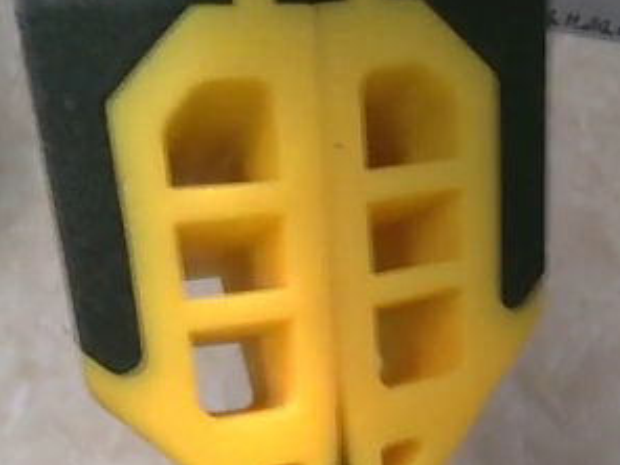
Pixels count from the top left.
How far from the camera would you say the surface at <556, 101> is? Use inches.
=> Somewhere near 26.1 in.
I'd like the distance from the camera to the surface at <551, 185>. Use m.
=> It's 0.607 m away.
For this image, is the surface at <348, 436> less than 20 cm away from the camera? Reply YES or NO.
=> YES
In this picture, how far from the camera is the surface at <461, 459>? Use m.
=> 0.459 m, roughly.
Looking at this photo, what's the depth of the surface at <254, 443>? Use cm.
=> It's about 8.8 cm away.
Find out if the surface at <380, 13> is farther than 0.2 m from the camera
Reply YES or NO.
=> NO
